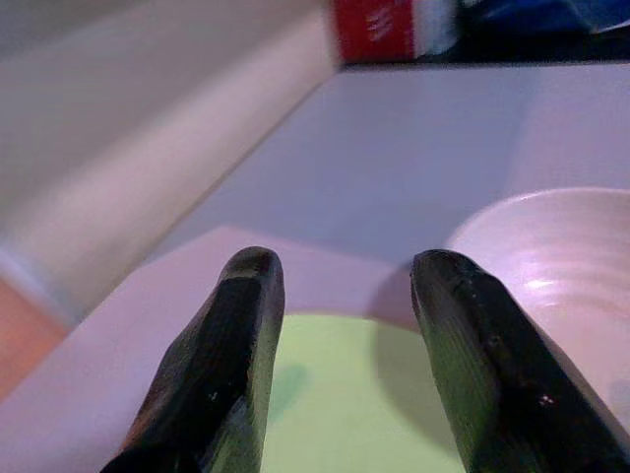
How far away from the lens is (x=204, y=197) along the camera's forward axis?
0.461m

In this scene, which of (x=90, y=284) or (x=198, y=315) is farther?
(x=90, y=284)

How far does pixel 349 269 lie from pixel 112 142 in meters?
0.238

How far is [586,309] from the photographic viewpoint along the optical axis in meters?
0.234

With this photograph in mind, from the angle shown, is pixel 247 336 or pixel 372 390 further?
pixel 372 390

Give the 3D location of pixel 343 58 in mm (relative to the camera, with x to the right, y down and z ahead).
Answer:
(45, -285, 667)

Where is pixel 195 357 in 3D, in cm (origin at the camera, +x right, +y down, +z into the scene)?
(-1.8, 1.9, 6.1)

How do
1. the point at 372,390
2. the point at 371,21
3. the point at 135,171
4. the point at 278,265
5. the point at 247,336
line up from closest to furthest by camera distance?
the point at 247,336
the point at 278,265
the point at 372,390
the point at 135,171
the point at 371,21

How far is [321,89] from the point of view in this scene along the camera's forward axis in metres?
0.579

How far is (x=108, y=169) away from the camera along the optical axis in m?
0.360

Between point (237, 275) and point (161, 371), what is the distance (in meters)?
0.023

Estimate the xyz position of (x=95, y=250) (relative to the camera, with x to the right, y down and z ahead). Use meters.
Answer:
(-0.198, 0.018, 0.363)

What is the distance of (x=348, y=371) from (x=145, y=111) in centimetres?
30.1

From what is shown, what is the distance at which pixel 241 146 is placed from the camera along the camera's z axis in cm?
50.0

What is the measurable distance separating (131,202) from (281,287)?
33.6 centimetres

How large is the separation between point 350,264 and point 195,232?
0.536 ft

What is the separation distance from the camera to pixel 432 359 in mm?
87

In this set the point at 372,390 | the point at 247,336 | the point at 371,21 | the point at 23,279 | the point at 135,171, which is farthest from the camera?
the point at 371,21

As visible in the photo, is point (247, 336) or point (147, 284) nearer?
point (247, 336)

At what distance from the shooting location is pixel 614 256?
0.233 m

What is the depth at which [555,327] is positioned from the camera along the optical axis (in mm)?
231

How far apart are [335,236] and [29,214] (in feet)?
0.789

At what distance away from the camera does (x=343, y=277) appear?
304 millimetres
